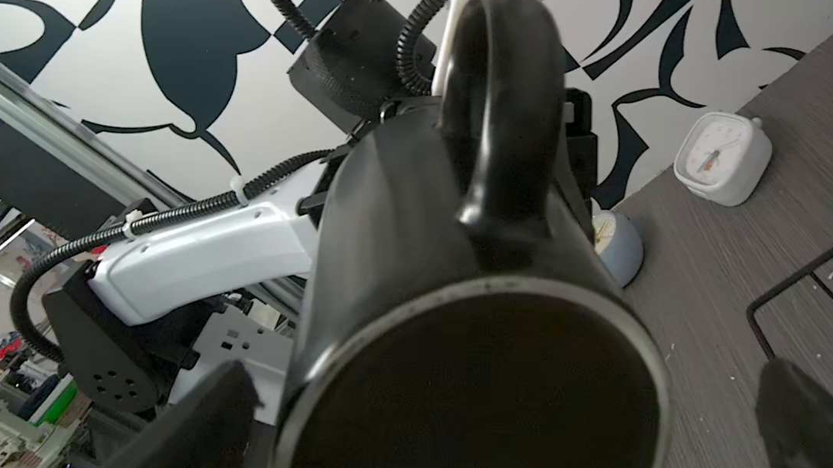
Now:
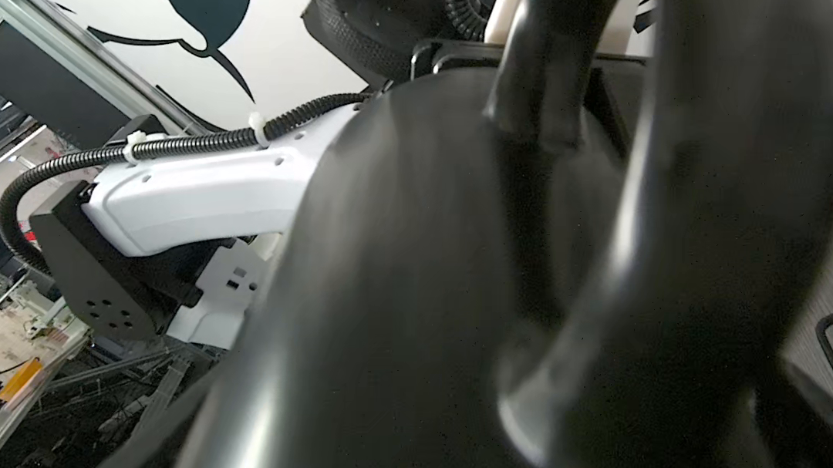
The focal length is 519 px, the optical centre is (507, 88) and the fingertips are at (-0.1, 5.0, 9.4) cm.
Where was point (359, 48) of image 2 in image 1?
[341, 96]
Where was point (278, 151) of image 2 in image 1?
[257, 206]
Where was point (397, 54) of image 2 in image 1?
[369, 103]
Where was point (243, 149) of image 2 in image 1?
[227, 209]
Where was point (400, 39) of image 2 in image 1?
[371, 91]
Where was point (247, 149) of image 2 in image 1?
[231, 210]
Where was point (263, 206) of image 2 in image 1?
[250, 256]
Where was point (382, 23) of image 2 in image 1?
[357, 79]
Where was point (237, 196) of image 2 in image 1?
[226, 251]
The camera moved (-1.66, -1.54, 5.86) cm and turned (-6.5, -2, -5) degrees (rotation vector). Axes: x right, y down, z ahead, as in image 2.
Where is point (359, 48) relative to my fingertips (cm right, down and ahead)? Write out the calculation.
Same point in image 1: (341, 96)
Lens distortion: small, but non-square pixels can throw off triangulation
Depth ≈ 21.2 cm
Right of the camera = (x - centre x) · depth / focal length = (359 - 507) · 21.2 / 519 = -6.0 cm
Down from the camera = (y - centre y) · depth / focal length = (48 - 88) · 21.2 / 519 = -1.6 cm
Offset = (right, down, depth) - fingertips = (-6.0, -1.6, 21.2) - (-0.1, 5.0, 9.4) = (-5.9, -6.6, 11.8) cm
Between the fingers? no
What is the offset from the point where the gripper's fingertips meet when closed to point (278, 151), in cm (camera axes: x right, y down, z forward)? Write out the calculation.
Same point in image 1: (257, 206)
Lens distortion: small, but non-square pixels can throw off triangulation
Depth ≈ 29.3 cm
Right of the camera ≈ -12.9 cm
Down from the camera ≈ 3.3 cm
Offset = (right, down, depth) - fingertips = (-12.9, 3.3, 29.3) - (-0.1, 5.0, 9.4) = (-12.8, -1.7, 19.9) cm
Between the fingers? no
